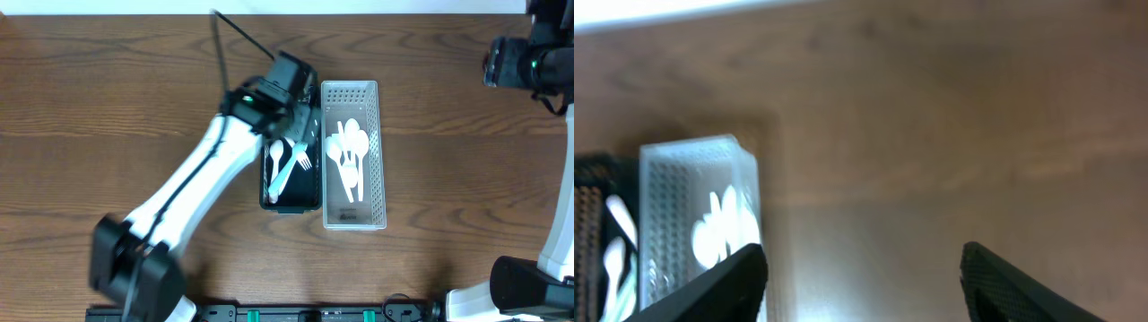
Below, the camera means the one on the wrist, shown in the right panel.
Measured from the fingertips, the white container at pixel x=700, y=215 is 41.6 centimeters away.
